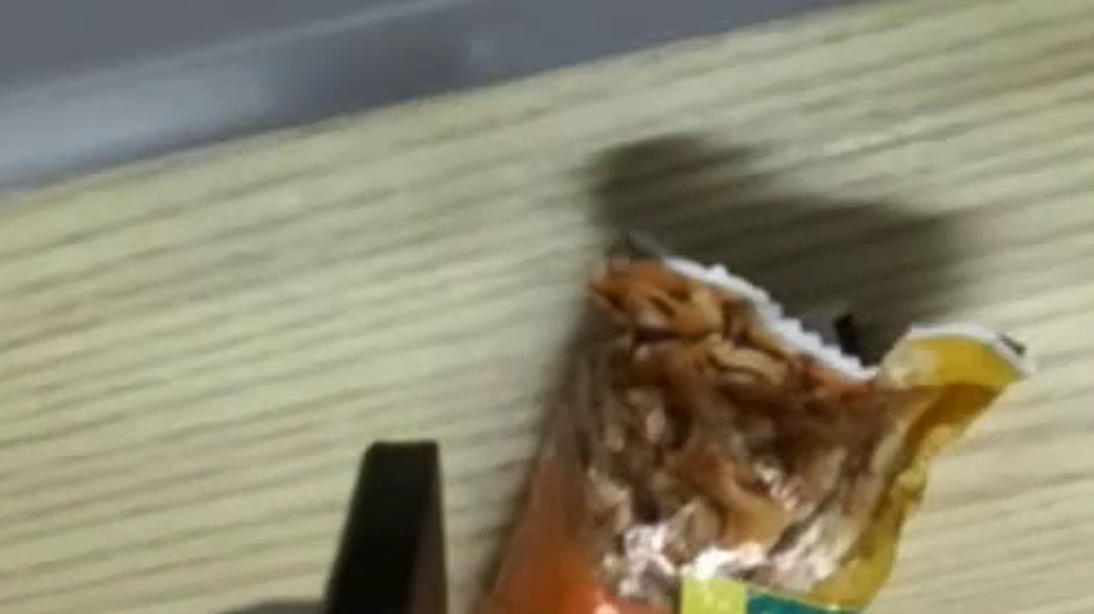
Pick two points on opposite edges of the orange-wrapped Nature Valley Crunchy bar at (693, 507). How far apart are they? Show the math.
Physical size ~ 4.1 cm
Edges: (546, 439), (875, 591)
Size in pixels = sqrt((875 - 546)**2 + (591 - 439)**2) = 362 px
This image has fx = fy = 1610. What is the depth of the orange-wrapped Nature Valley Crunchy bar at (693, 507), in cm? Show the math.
Depth = focal length * physical size / size in pixels = 1610 * 4.1 / 362 = 18.2 cm
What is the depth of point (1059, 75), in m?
0.18
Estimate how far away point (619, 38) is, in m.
0.16
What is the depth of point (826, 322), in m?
0.19
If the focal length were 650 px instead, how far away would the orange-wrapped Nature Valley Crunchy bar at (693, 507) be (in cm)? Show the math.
Depth = focal length * physical size / size in pixels = 650 * 4.1 / 362 = 7.4 cm
